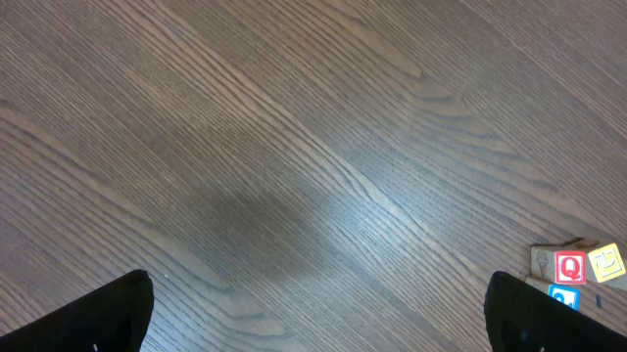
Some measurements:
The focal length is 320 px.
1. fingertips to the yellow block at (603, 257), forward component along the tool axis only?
about 16.3 cm
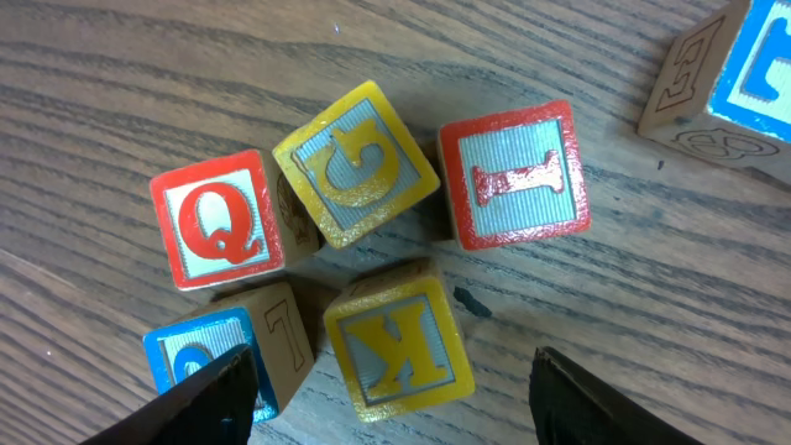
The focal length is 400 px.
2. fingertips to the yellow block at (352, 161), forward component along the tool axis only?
about 1.7 cm
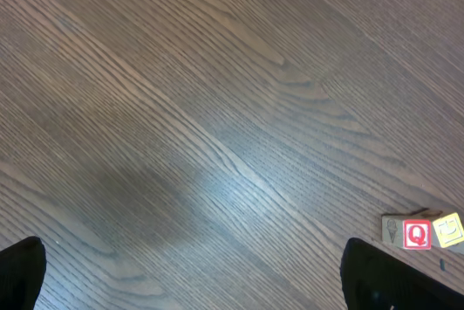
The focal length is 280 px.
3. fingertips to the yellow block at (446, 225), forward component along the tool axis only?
about 16.1 cm
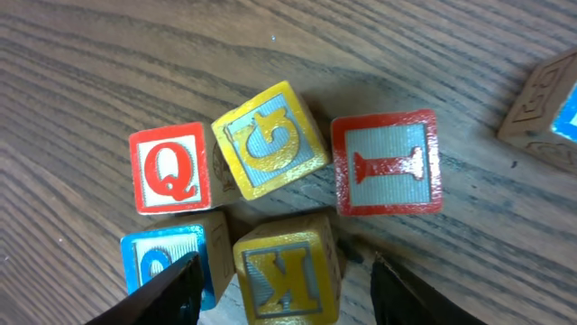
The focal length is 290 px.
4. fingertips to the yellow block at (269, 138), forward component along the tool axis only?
about 1.4 cm
